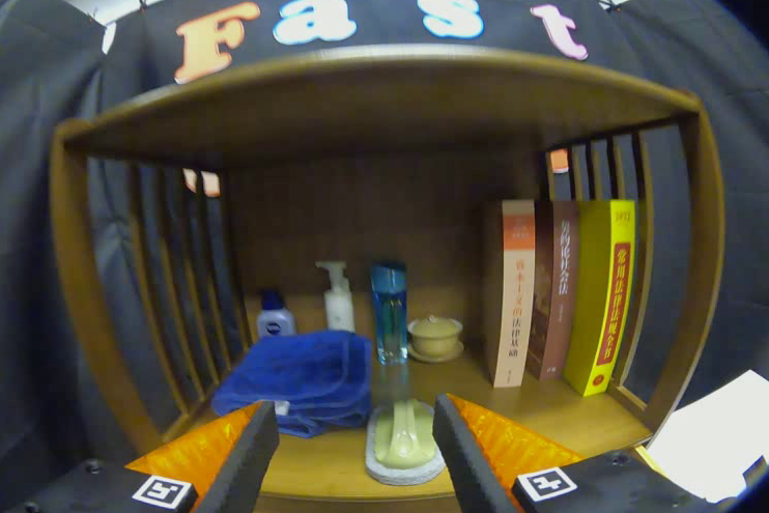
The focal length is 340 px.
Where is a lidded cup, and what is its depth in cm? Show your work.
Pixel: (435, 337)
Edges: (409, 339), (460, 339)
Size in pixels = 460 - 409 = 51 px
True size ≈ 8.8 cm
Depth = focal length · true size / size in pixels = 340 · 8.8 / 51 = 58.7 cm
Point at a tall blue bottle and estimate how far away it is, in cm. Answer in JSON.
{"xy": [388, 312], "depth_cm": 56.7}
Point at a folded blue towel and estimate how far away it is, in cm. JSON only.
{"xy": [303, 378], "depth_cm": 42.1}
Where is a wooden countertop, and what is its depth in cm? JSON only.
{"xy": [339, 472], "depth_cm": 31.3}
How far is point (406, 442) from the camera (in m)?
0.30
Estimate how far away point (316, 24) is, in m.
0.85
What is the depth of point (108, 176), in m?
0.95
